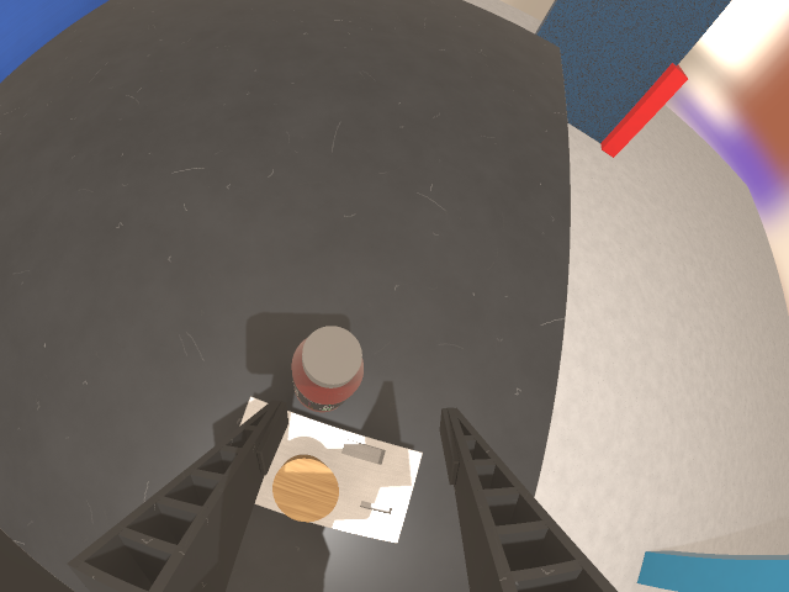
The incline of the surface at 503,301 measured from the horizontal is 0 deg.
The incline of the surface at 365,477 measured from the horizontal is 0 deg.
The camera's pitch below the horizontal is 63 deg.
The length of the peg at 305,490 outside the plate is 2.3 inches.
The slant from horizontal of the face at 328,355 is 0 deg.
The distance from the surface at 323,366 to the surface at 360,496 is 4.3 inches.
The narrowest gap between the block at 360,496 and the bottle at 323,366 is 0.3 inches.
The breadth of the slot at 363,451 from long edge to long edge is 0.4 inches.
